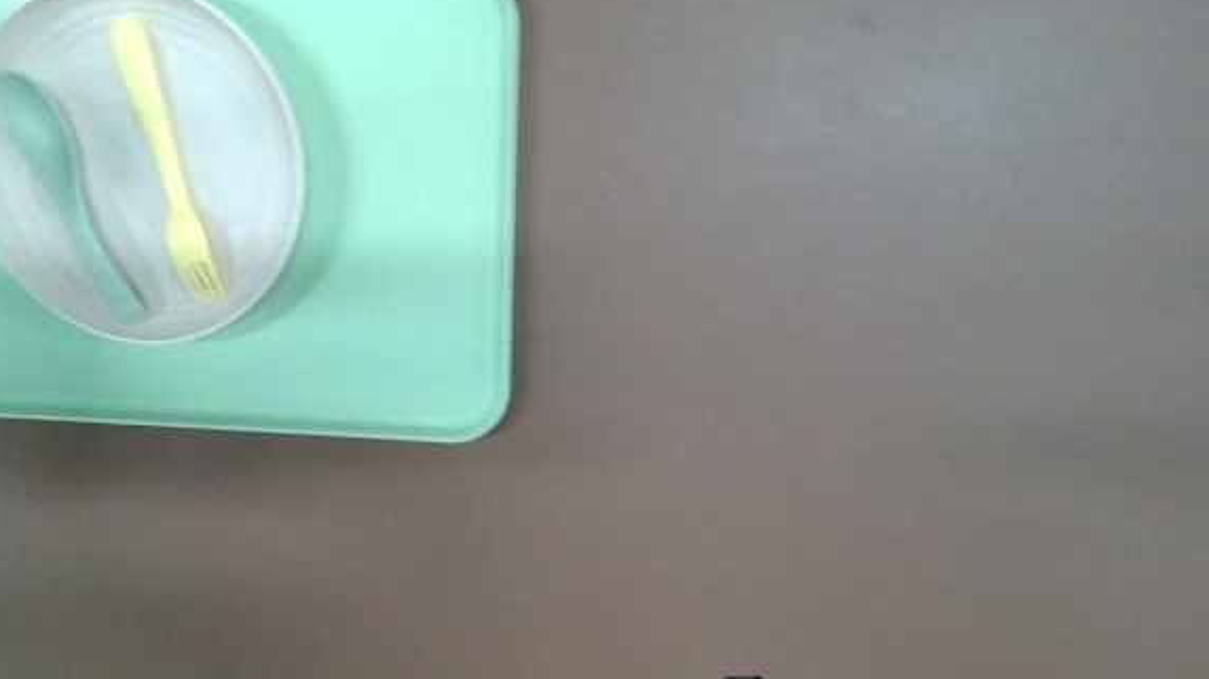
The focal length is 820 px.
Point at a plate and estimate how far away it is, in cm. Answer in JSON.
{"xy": [233, 121], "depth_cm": 45.6}
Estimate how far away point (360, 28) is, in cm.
44.0
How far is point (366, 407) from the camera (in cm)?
49.4
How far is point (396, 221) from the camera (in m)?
0.465
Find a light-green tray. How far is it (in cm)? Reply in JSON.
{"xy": [379, 333], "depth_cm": 48.2}
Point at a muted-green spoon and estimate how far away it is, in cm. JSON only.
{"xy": [28, 111], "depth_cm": 44.6}
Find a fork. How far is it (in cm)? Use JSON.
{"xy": [132, 41], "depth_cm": 44.3}
